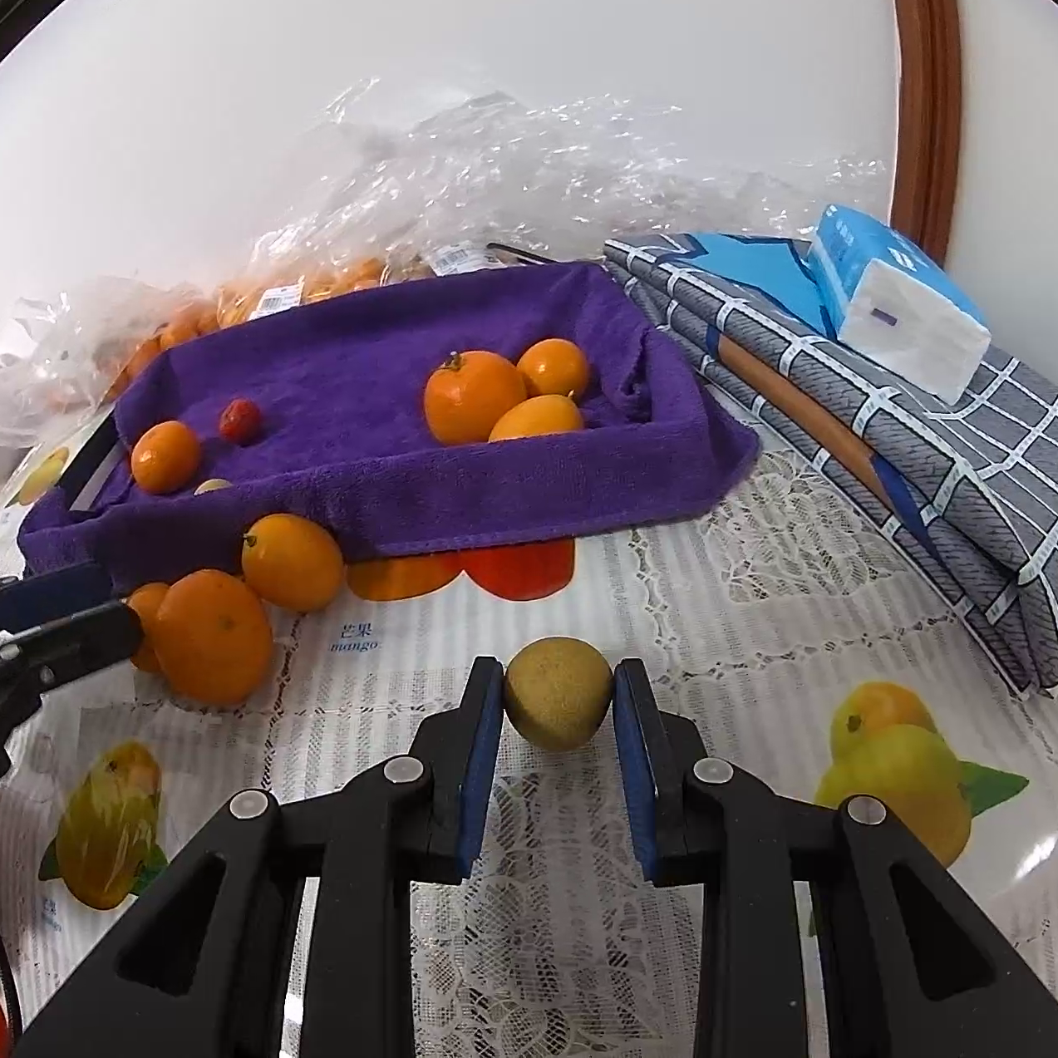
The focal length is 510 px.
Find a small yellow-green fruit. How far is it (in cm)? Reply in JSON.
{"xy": [559, 691], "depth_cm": 10.8}
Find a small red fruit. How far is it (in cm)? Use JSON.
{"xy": [242, 417], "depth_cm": 22.1}
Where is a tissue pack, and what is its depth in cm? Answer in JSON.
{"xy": [897, 302], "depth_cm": 19.8}
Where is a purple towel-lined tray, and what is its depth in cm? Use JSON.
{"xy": [415, 494], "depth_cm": 16.1}
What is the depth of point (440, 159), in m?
0.347
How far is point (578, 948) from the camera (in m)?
0.089
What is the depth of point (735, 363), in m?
0.220
